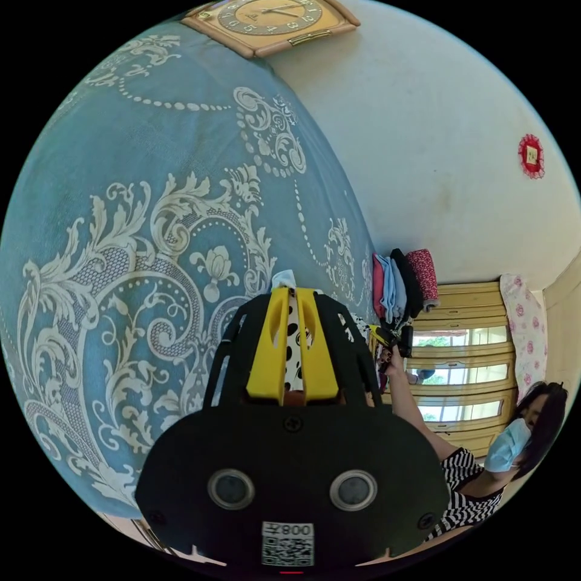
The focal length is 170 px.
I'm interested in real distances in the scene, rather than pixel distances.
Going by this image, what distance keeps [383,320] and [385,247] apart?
1.976 ft

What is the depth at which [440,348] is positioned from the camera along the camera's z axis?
1.435 m

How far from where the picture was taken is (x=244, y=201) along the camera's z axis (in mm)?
233

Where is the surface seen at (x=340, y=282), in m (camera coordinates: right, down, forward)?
(0.162, -0.039, 0.567)

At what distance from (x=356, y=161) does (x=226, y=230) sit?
824mm

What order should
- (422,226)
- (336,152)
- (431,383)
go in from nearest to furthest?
1. (336,152)
2. (422,226)
3. (431,383)

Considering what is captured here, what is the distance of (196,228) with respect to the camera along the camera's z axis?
0.561 feet

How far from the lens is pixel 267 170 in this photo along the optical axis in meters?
0.274

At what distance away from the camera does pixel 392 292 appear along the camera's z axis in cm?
102.8

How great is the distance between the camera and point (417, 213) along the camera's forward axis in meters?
0.846

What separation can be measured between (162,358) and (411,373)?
227.2cm

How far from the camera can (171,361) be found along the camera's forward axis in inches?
5.53

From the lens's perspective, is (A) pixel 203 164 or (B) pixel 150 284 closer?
(B) pixel 150 284

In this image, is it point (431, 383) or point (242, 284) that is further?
point (431, 383)

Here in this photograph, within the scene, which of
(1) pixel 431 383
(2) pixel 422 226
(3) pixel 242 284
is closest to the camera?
(3) pixel 242 284

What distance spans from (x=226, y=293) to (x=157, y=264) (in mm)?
94

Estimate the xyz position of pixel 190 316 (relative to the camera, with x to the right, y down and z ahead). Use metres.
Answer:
(-0.113, 0.024, 0.166)

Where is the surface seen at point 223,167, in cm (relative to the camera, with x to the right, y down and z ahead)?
(-10.2, -18.6, 19.4)

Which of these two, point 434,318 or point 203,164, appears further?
point 434,318

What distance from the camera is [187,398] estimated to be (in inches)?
5.82

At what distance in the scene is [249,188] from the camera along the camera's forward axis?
0.238m

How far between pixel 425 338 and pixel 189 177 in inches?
90.33

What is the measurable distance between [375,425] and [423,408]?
2311 millimetres
